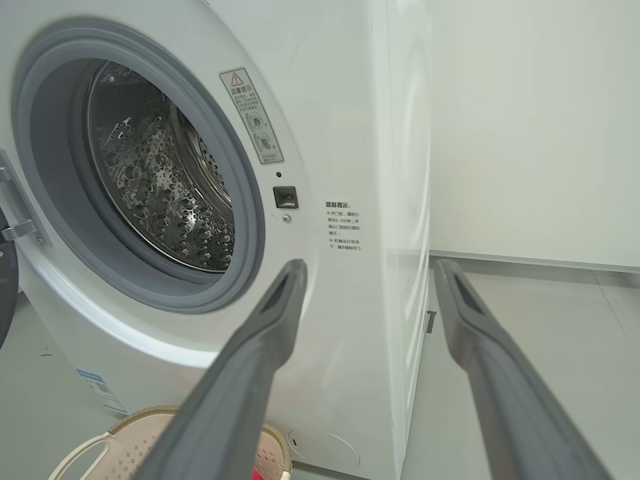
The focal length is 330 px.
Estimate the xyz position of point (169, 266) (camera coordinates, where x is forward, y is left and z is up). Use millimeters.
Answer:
(521, 230, -40)

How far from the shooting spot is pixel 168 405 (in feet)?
1.849

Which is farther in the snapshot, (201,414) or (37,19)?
(37,19)

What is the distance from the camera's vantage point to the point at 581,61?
64.7 cm

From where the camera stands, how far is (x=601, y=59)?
63.0 centimetres

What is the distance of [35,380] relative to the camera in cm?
81.4

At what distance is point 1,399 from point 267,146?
95.2cm

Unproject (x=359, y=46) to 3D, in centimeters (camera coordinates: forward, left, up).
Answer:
(23.0, -2.7, 13.3)

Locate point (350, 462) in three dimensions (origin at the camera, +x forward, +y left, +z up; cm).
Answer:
(47.0, -4.4, -34.0)

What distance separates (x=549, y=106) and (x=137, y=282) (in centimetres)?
88.5

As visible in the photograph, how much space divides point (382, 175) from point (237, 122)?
138 mm

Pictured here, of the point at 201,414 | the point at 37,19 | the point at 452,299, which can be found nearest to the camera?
the point at 201,414

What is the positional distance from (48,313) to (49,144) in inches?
11.13

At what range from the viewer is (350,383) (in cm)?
38.1

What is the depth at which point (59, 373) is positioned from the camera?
0.823 meters

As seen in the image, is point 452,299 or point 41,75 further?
point 41,75

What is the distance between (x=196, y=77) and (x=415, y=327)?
0.484m

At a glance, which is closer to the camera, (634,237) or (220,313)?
(220,313)

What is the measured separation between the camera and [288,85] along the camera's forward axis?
25.7 cm

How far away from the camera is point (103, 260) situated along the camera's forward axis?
473 millimetres

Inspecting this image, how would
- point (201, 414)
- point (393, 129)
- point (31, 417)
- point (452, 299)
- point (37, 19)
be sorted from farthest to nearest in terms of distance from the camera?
1. point (31, 417)
2. point (37, 19)
3. point (393, 129)
4. point (452, 299)
5. point (201, 414)

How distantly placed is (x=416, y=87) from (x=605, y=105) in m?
0.567

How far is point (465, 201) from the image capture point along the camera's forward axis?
86.6 cm
